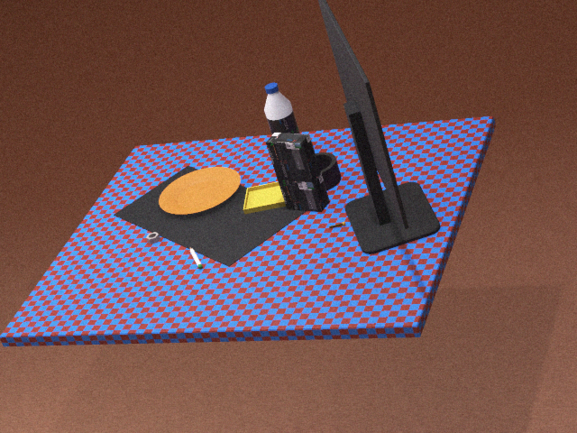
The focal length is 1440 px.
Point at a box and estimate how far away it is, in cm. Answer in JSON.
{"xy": [297, 171], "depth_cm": 310.6}
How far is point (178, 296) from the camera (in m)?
3.018
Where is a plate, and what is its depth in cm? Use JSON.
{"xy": [199, 190], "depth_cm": 336.4}
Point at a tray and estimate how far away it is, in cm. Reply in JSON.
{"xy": [263, 198], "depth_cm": 325.7}
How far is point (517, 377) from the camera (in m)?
3.473
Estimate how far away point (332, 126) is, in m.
4.804
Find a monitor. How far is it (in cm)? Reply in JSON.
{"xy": [369, 139], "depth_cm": 291.2}
